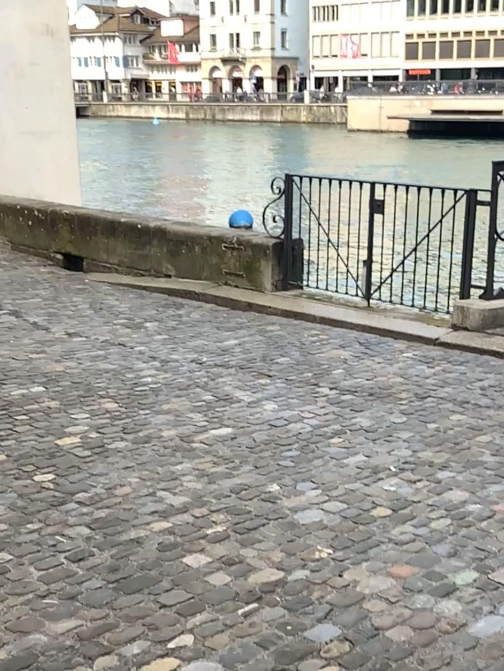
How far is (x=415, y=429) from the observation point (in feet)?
15.2

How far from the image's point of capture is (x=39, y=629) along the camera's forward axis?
9.26 ft

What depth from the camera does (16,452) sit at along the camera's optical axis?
438 centimetres

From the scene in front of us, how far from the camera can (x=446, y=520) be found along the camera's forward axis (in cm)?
356

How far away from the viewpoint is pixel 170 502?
3772 millimetres

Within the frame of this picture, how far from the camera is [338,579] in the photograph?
3103mm

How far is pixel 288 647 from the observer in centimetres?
269

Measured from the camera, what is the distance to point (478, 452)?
4.30m

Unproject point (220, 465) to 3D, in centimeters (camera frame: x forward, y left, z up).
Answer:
(417, 14, -57)

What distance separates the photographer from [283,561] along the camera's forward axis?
3.24 metres
